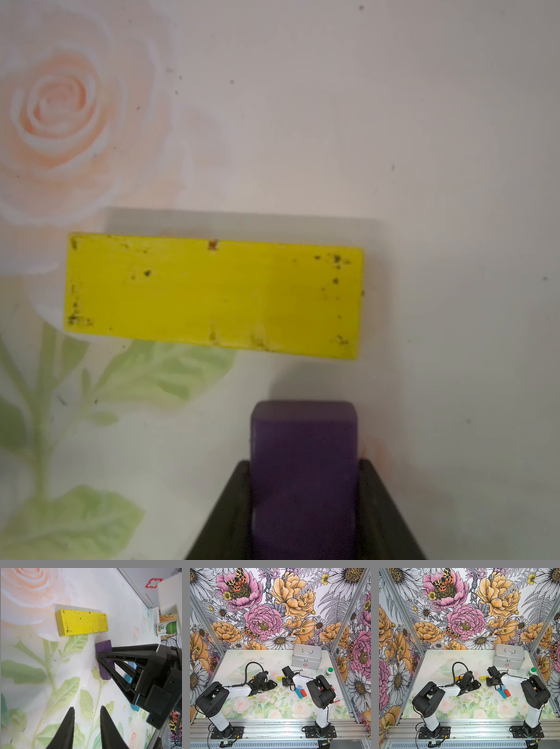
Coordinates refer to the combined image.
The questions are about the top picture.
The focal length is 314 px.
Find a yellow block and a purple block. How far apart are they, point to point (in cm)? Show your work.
Yellow block: pixel (213, 296), depth: about 8.9 cm
Purple block: pixel (304, 464), depth: about 8.5 cm
Gap in the image plane: about 5.0 cm
Depth gap = 8.9 - 8.5 = 0.4 cm
Total distance = sqrt(gap in the image plane^2 + depth gap^2) = sqrt(5.0^2 + 0.4^2) = 5.0 cm
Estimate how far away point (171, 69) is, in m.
0.105
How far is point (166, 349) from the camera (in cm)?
10.7
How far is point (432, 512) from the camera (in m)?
0.097
